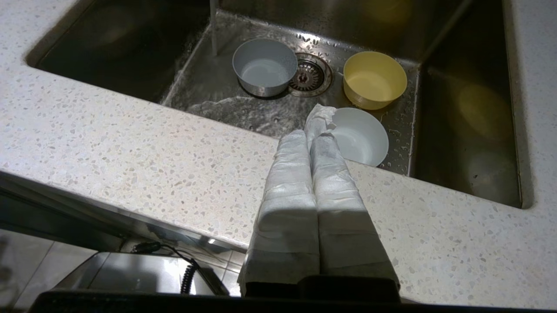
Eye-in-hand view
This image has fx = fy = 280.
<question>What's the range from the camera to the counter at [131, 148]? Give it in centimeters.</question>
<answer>23.7 cm</answer>
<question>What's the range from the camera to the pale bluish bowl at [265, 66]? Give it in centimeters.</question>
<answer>55.8 cm</answer>
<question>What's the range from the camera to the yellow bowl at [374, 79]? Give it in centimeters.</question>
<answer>55.1 cm</answer>
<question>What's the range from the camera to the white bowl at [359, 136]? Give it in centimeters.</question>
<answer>49.4 cm</answer>
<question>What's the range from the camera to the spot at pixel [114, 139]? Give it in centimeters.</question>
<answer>24.0 cm</answer>
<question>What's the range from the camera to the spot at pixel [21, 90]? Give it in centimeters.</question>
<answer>25.6 cm</answer>
